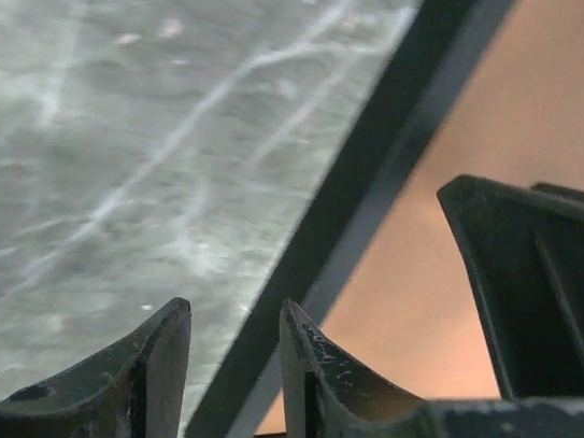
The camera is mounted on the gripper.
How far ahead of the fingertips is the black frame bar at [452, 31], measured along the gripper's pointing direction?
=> 86mm from the fingertips.
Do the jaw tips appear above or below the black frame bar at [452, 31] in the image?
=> The jaw tips appear below the black frame bar at [452, 31] in the image.
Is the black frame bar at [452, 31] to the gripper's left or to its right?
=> From what I can see, right.
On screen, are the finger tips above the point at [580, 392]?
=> Yes.
